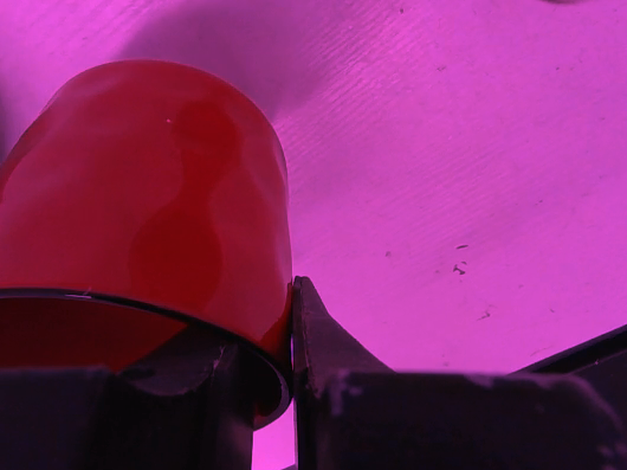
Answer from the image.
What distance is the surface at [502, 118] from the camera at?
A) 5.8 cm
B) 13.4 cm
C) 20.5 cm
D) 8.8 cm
C
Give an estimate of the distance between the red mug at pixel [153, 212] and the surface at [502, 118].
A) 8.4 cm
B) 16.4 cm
B
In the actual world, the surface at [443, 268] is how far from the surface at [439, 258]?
0.8 cm
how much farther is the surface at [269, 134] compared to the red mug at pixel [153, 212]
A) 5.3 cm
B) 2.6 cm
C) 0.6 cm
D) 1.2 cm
A
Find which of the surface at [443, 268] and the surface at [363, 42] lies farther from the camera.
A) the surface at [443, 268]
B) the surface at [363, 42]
A
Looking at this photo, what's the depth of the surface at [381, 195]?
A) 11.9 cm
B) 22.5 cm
B
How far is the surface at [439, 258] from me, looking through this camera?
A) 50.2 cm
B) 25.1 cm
B
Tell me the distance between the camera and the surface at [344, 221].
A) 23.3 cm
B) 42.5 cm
A
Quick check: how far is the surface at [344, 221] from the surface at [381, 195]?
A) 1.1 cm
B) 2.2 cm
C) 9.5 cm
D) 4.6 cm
B
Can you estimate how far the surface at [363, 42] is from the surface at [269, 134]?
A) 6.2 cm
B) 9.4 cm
A
